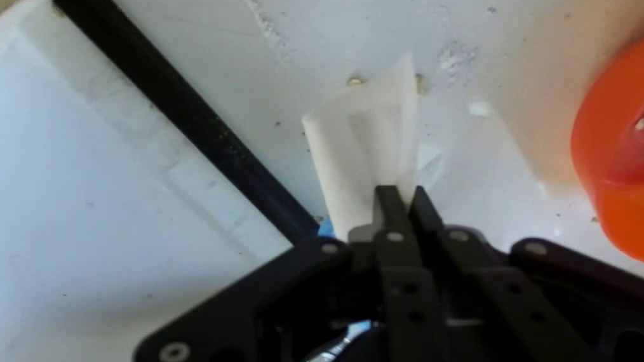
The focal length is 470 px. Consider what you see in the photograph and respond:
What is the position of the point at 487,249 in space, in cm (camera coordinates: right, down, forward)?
(4.4, 1.8, 12.5)

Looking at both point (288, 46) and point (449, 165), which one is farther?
point (449, 165)

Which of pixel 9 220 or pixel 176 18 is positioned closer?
pixel 176 18

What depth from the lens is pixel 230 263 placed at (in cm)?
27.4

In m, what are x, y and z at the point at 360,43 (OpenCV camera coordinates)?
(0.018, -0.063, 0.212)

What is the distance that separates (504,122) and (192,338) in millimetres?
197

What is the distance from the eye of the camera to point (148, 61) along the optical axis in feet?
0.686

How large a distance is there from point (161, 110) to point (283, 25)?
7.1cm

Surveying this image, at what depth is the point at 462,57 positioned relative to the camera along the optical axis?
0.218 m

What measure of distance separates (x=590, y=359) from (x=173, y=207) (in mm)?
216

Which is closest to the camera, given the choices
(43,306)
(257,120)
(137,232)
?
(257,120)

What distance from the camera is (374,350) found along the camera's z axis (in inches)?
3.44

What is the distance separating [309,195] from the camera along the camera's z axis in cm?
25.8

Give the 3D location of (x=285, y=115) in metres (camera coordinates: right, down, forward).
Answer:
(-0.018, -0.033, 0.231)

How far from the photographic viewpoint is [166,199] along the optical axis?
0.249 metres

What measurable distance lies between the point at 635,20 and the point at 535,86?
0.049 metres

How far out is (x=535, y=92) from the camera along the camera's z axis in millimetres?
228

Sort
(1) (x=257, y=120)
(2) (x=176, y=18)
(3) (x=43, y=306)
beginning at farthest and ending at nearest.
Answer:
(3) (x=43, y=306) > (1) (x=257, y=120) > (2) (x=176, y=18)

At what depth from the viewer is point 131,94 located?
0.214 m

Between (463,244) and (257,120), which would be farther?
(257,120)

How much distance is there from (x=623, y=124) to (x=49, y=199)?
0.898 feet

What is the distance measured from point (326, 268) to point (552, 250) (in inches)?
2.29

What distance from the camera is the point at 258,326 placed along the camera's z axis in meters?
0.094
